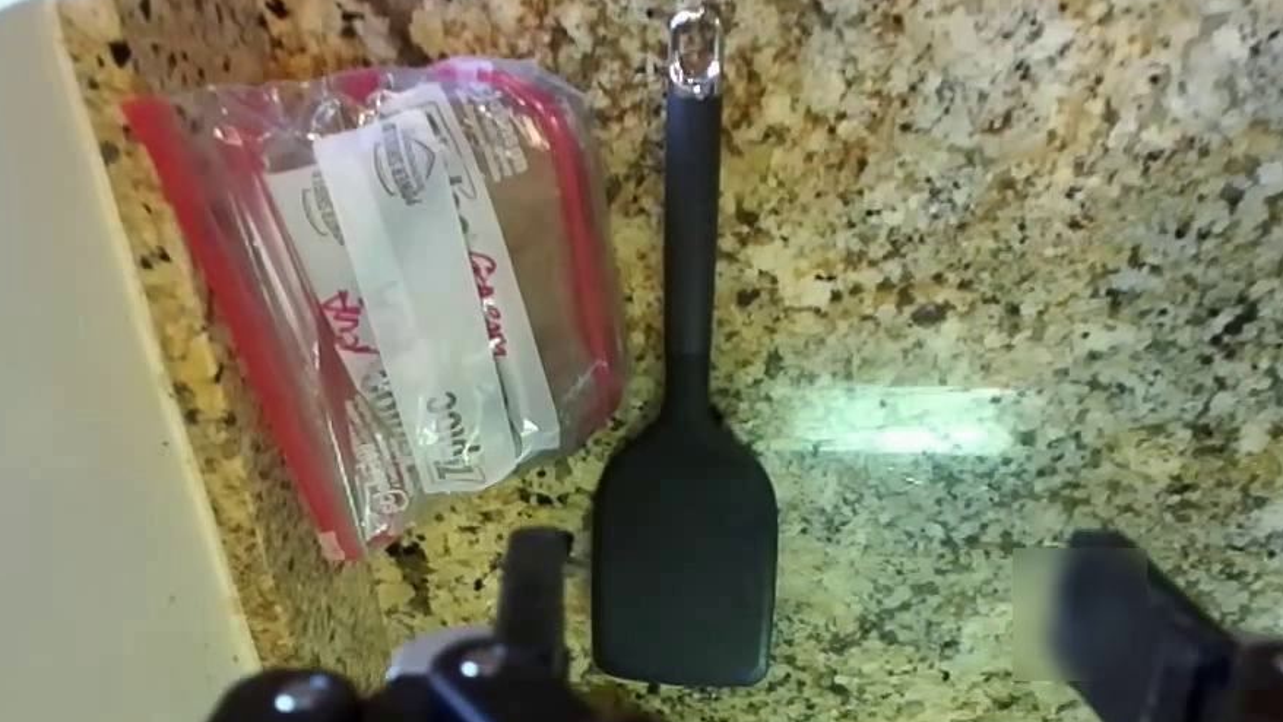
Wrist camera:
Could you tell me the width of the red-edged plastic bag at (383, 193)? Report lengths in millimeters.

157

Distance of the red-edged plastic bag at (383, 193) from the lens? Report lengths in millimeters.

384

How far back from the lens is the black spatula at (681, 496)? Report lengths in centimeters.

52.9

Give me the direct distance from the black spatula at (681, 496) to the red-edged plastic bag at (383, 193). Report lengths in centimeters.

21.5

